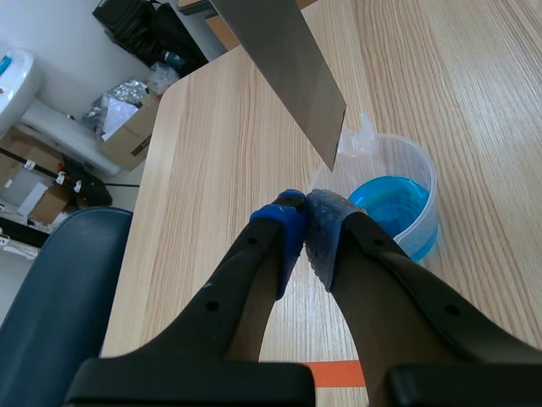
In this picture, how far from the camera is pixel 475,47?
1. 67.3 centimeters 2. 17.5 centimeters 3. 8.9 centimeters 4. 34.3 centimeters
4
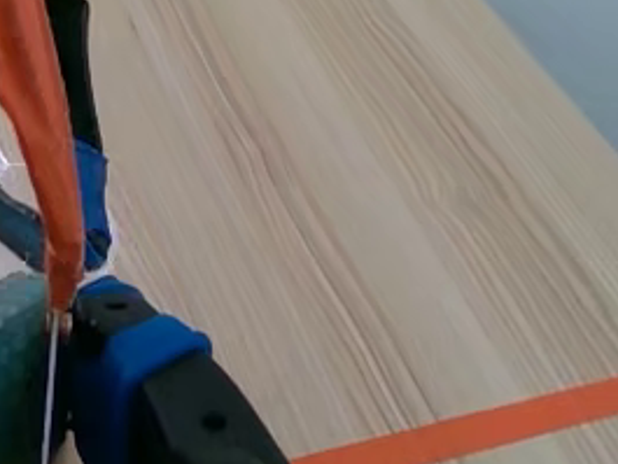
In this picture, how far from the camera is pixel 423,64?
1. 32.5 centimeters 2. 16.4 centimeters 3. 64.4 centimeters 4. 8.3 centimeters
3
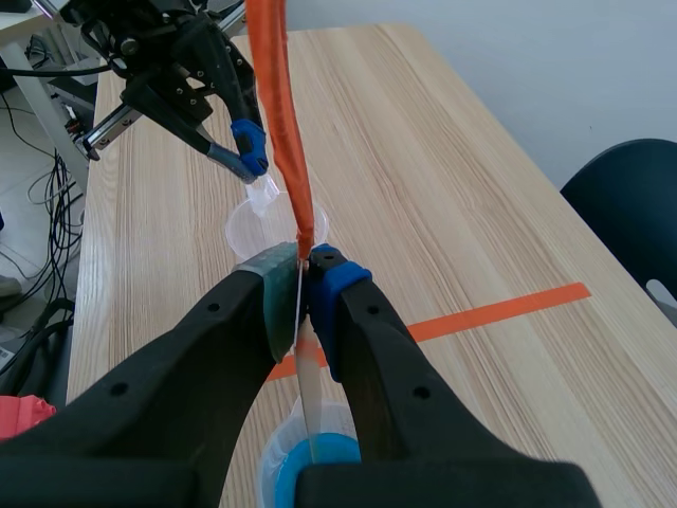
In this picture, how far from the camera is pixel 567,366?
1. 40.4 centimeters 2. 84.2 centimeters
1
